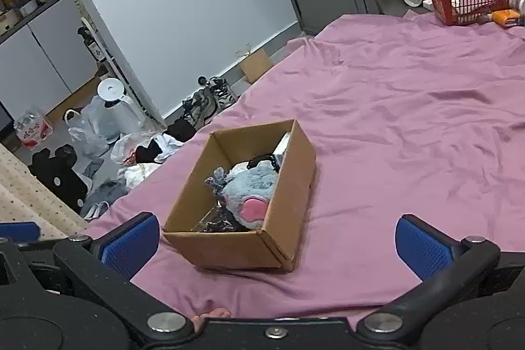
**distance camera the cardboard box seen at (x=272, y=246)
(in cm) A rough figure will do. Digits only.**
40

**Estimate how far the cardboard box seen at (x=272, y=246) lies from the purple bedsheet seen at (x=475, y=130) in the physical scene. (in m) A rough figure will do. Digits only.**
0.32

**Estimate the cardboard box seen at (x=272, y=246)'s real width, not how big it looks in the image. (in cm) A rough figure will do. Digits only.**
17

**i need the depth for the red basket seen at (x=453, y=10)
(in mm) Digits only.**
706

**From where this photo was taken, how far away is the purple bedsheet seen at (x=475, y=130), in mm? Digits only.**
463

